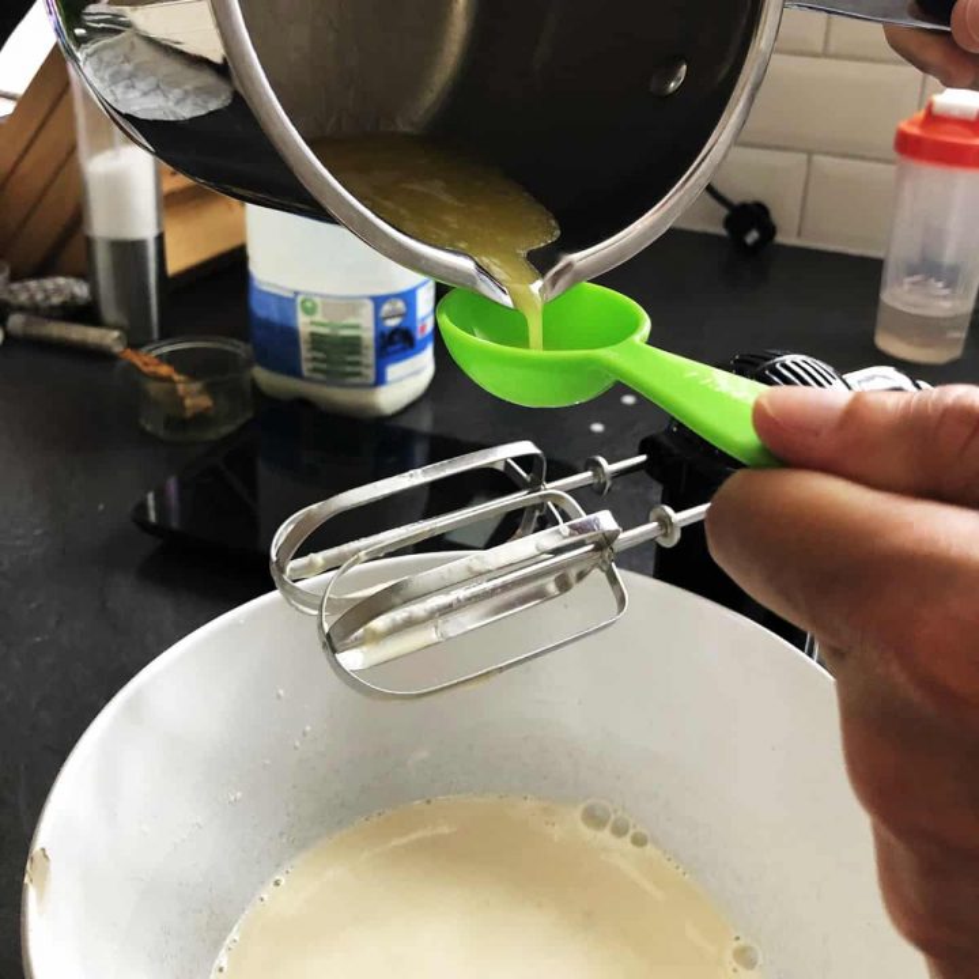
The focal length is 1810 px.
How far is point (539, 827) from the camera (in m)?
0.86
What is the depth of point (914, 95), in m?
1.24
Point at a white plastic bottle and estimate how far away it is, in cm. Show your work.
Position in the image: (336, 317)
Edges: (246, 208), (412, 399)
Size in pixels = √((412 - 246)² + (399 - 208)²) = 253 px
Actual size ≈ 13.9 cm
Depth = focal length · actual size / size in pixels = 1810 · 13.9 / 253 = 99.4 cm
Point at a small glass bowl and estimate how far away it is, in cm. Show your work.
Position in the image: (197, 389)
Edges: (140, 424), (250, 355)
Size in pixels = √((250 - 140)² + (424 - 355)²) = 130 px
Actual size ≈ 7.1 cm
Depth = focal length · actual size / size in pixels = 1810 · 7.1 / 130 = 98.9 cm
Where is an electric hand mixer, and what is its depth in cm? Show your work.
Position in the image: (476, 581)
Edges: (293, 605), (705, 511)
Size in pixels = √((705 - 293)² + (605 - 511)²) = 423 px
Actual size ≈ 17.6 cm
Depth = focal length · actual size / size in pixels = 1810 · 17.6 / 423 = 75.3 cm
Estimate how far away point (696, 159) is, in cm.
70.8
